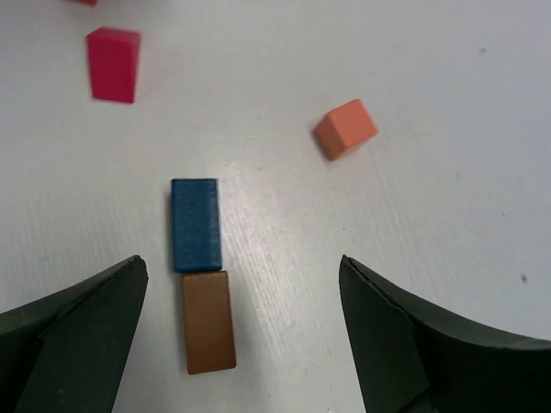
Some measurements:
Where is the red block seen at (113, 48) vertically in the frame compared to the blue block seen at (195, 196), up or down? up
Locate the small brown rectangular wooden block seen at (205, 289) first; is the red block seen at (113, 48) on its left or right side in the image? left
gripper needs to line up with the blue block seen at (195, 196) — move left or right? left
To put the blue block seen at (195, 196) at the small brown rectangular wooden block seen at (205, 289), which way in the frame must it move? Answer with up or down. down
